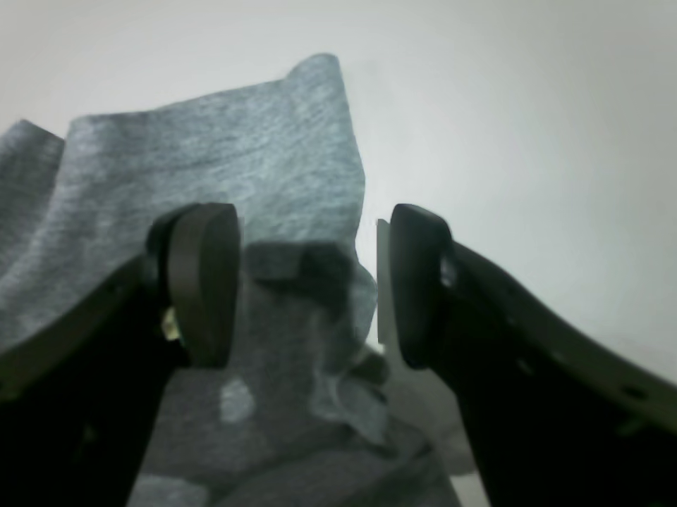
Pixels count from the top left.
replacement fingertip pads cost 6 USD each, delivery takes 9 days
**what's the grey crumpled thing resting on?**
It's resting on a plain, pale surface.

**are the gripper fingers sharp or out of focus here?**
Out of focus, quite blurry

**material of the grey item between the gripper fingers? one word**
Fabric

**Camera-to-rumpled cloth located at x=199, y=155 range, in cm?**
12.6

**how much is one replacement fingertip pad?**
One replacement fingertip pad costs 6 USD.

